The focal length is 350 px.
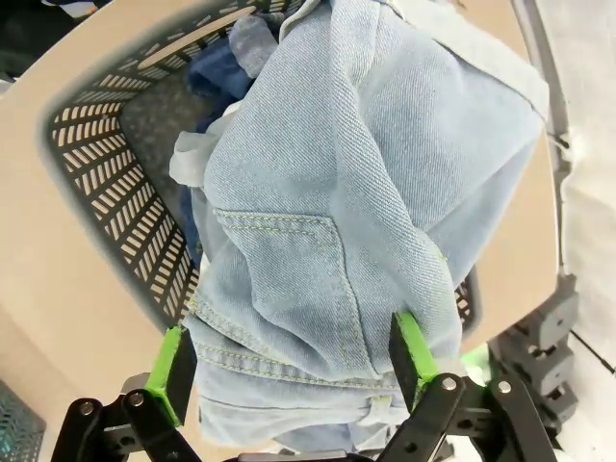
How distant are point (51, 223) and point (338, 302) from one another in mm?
323

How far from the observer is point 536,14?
1.04 metres

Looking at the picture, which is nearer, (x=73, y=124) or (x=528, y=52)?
(x=73, y=124)

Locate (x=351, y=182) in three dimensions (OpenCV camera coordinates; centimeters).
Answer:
(1.4, -1.9, 11.4)

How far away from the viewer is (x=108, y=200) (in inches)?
8.34

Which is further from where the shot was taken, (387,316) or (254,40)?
(254,40)

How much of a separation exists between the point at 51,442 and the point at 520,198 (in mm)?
840

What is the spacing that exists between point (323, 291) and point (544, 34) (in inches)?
65.43

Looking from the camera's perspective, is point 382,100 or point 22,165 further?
point 22,165

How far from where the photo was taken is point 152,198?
28.6 cm

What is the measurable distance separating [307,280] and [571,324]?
187.0 centimetres

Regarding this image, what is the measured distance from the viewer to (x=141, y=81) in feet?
0.74

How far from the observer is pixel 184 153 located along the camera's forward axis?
0.18 m

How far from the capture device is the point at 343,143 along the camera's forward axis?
0.362 feet

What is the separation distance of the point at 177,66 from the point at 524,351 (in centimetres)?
229.4

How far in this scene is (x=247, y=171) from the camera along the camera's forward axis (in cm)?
13.1

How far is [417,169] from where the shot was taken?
0.12 m

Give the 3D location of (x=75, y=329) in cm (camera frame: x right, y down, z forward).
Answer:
(-28.0, 10.8, 34.8)

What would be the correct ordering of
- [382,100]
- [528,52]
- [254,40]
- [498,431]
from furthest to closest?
1. [528,52]
2. [254,40]
3. [382,100]
4. [498,431]

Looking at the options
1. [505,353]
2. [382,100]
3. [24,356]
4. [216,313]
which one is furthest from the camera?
[505,353]

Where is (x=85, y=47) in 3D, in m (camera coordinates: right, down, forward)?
(-0.201, -0.173, 0.236)

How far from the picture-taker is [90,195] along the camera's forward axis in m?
0.19

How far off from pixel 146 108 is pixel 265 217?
21.3 centimetres
